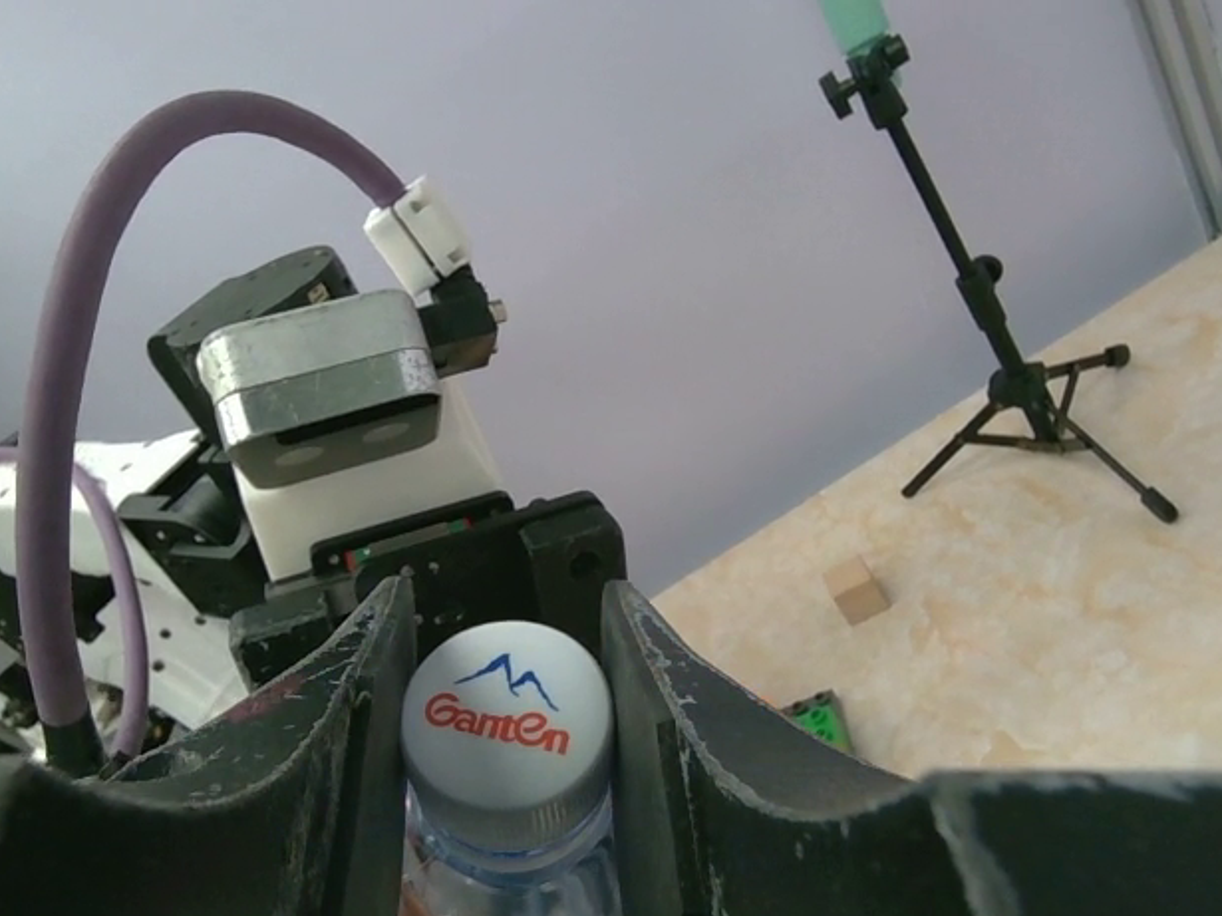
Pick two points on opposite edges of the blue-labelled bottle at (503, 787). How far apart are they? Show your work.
Actual span ≈ 2.6 cm
Endpoints: (410, 787), (609, 787)
Span in pixels = 609 − 410 = 199 px
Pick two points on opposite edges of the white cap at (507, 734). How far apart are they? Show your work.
Actual span ≈ 3.1 cm
Endpoints: (507, 622), (507, 851)
Span in pixels = 851 − 622 = 229 px
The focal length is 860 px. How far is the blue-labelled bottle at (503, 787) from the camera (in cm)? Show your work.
Depth = focal length × actual span / span in pixels = 860 × 2.6 / 199 = 11.2 cm
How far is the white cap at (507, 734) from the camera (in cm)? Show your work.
Depth = focal length × actual span / span in pixels = 860 × 3.1 / 229 = 11.6 cm
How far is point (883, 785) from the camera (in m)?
0.065
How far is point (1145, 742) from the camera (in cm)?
42.2
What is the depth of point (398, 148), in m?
0.669
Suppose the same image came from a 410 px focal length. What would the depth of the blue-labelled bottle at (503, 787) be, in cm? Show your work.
Depth = focal length × actual span / span in pixels = 410 × 2.6 / 199 = 5.4 cm
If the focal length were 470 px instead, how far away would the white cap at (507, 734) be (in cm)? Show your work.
Depth = focal length × actual span / span in pixels = 470 × 3.1 / 229 = 6.4 cm
